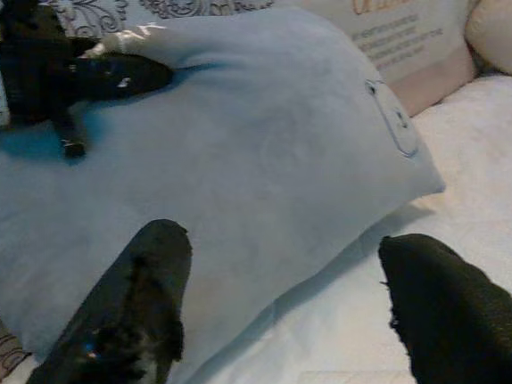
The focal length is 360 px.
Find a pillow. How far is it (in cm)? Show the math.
Pixel: (266, 169)
Edges: (0, 315), (360, 52)
Span in pixels = sqrt((360 - 0)**2 + (315 - 52)**2) = 446 px
Real span ~ 36.0 cm
Depth = focal length * real span / span in pixels = 360 * 36.0 / 446 = 29.1 cm
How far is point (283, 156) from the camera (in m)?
0.290
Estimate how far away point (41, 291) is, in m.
0.220
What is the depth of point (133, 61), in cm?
24.3
